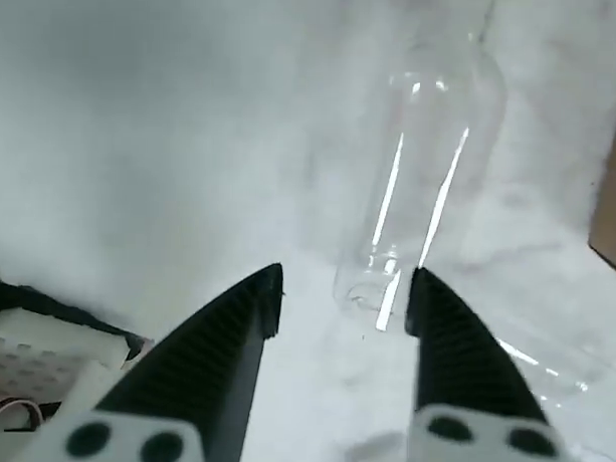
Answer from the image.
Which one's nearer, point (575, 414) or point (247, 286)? point (247, 286)
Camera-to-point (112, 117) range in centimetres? about 17.2 centimeters
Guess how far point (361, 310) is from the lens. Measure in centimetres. about 20.7 centimeters
